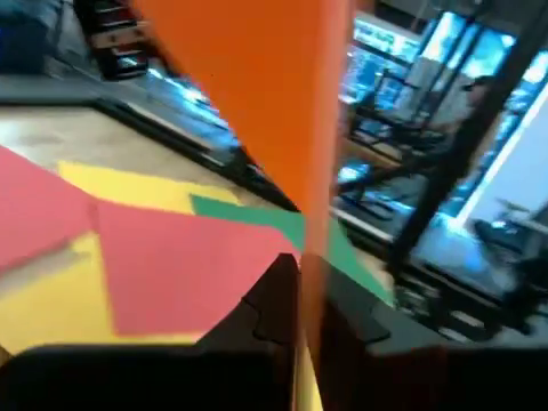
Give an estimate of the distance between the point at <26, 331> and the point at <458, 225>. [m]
About 4.056 meters.
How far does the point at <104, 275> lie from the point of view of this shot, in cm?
About 38.0 centimeters.
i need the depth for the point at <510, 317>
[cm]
About 69.3 centimeters.
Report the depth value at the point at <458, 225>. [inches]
About 148.6 inches.
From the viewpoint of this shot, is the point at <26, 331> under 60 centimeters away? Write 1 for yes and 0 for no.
1
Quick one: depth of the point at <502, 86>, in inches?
About 23.6 inches.
